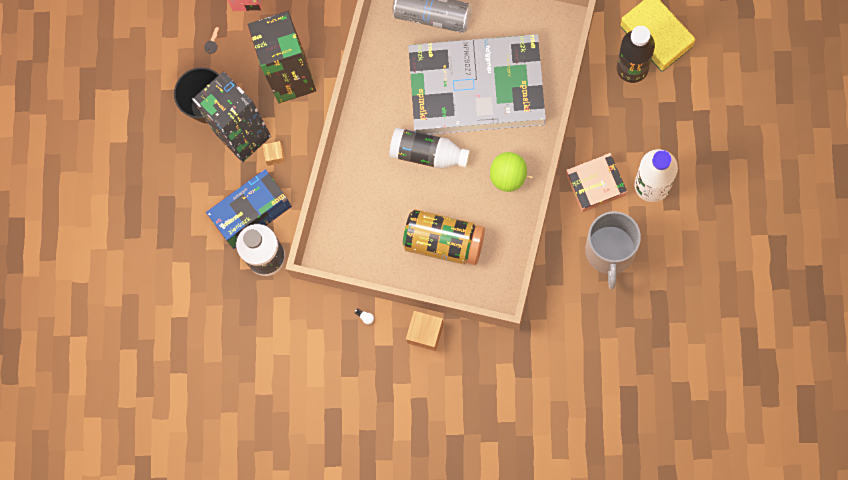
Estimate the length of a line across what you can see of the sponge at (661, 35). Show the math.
Real span: about 11.6 cm
Edges: (635, 8), (680, 56)
Apparent span = sqrt((680 - 635)^2 + (56 - 8)^2) = 66 px
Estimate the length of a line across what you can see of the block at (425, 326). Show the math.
Real span: about 5.3 cm
Edges: (420, 346), (429, 315)
Apparent span = sqrt((429 - 420)^2 + (346 - 315)^2) = 32 px
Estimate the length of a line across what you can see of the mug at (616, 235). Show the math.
Real span: about 10.3 cm
Edges: (595, 268), (629, 216)
Apparent span = sqrt((629 - 595)^2 + (268 - 216)^2) = 62 px
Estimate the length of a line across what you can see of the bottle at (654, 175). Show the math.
Real span: about 6.0 cm
Edges: (638, 170), (673, 181)
Apparent span = sqrt((673 - 638)^2 + (181 - 170)^2) = 37 px
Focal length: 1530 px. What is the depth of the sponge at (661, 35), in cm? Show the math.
Depth = focal length * real span / apparent span = 1530 * 11.6 / 66 = 268.9 cm
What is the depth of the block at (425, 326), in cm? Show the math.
Depth = focal length * real span / apparent span = 1530 * 5.3 / 32 = 253.4 cm
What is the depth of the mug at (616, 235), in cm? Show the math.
Depth = focal length * real span / apparent span = 1530 * 10.3 / 62 = 254.2 cm
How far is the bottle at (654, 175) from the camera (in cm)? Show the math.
Depth = focal length * real span / apparent span = 1530 * 6.0 / 37 = 248.1 cm
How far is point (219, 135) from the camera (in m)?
2.614
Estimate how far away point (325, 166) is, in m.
2.639
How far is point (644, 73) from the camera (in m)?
2.630
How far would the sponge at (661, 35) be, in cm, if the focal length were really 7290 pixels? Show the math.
Depth = focal length * real span / apparent span = 7290 * 11.6 / 66 = 1281.3 cm
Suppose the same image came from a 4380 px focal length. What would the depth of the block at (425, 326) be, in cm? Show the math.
Depth = focal length * real span / apparent span = 4380 * 5.3 / 32 = 725.4 cm
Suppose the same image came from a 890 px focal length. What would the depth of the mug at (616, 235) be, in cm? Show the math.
Depth = focal length * real span / apparent span = 890 * 10.3 / 62 = 147.9 cm
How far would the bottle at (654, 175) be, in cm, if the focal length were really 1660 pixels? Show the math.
Depth = focal length * real span / apparent span = 1660 * 6.0 / 37 = 269.2 cm
